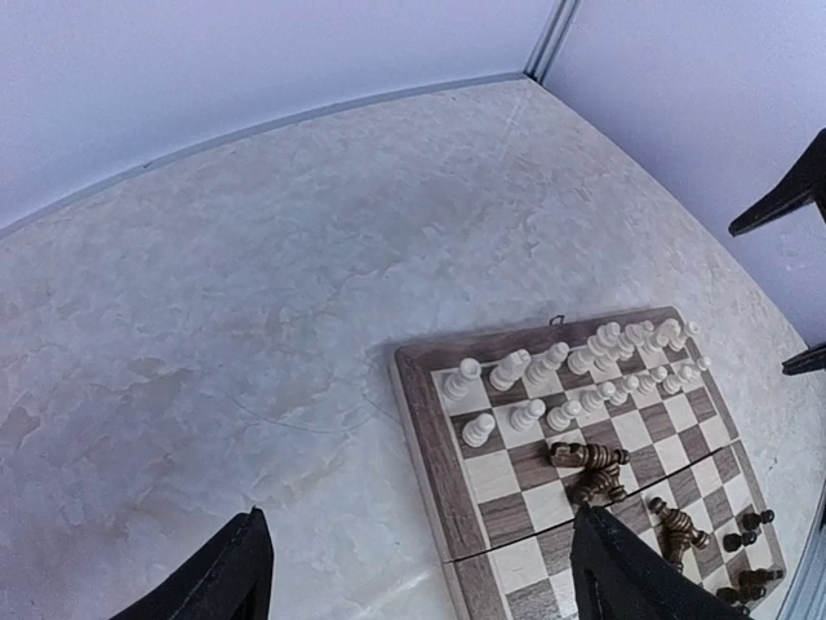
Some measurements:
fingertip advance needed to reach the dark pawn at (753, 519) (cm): 10.8
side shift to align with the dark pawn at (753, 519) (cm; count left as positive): -27.8
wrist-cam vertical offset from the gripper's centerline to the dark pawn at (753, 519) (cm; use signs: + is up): -18.8
